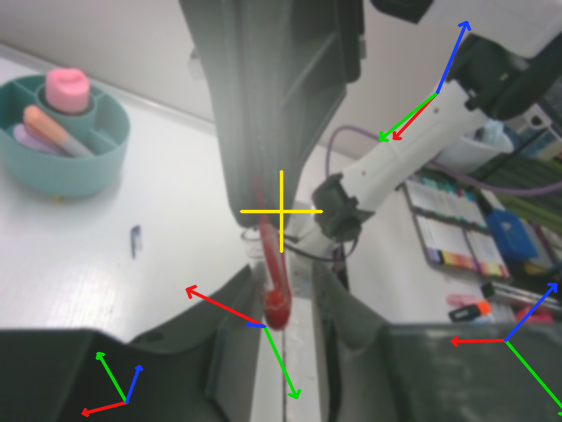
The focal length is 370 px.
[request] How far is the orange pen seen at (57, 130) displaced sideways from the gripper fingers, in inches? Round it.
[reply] Best guess: 10 inches to the left.
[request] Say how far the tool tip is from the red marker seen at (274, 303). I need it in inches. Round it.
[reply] It's 1 inch.
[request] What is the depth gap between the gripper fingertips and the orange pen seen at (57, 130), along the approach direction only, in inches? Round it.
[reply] Close to 10 inches.
